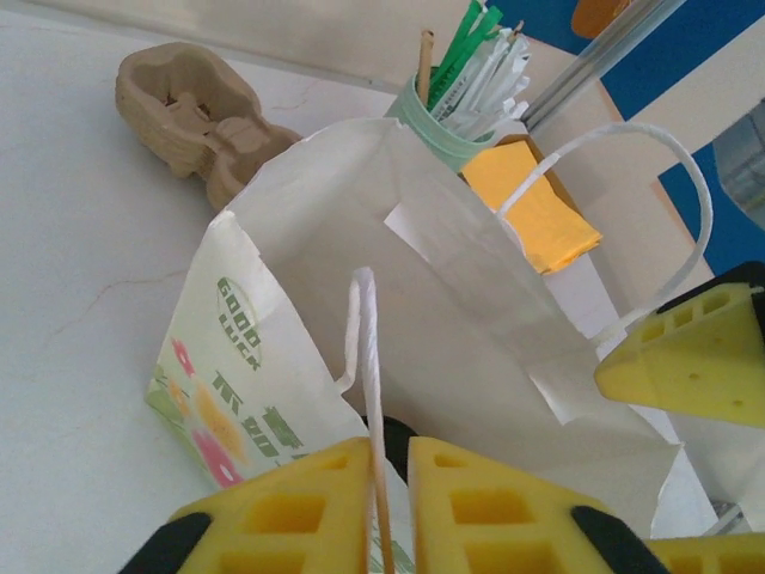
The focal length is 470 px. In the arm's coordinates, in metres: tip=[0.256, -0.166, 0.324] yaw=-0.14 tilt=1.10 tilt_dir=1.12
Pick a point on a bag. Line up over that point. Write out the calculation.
Bag: pixel (487, 367)
Going straight down, the gripper lands at: (158, 548)
Error right in the image: about 0.135 m
Error up in the image: about 0.090 m
Image right, in the arm's axes = (cos(yaw), sin(yaw)) = (cos(-0.14), sin(-0.14)) = (0.990, -0.140)
Image up, in the arm's axes = (-sin(yaw), cos(yaw)) = (0.140, 0.990)
Move = error right * image right + error up * image up = 0.135 * (0.990, -0.140) + 0.090 * (0.140, 0.990) = (0.146, 0.070) m
Target = tip + move = (0.256, -0.166) + (0.146, 0.070) = (0.402, -0.096) m
Length of the move = sqrt(0.146^2 + 0.070^2) = 0.162 m
Lined up to begin with (within 0.02 m)? 0.162 >= 0.02, so no
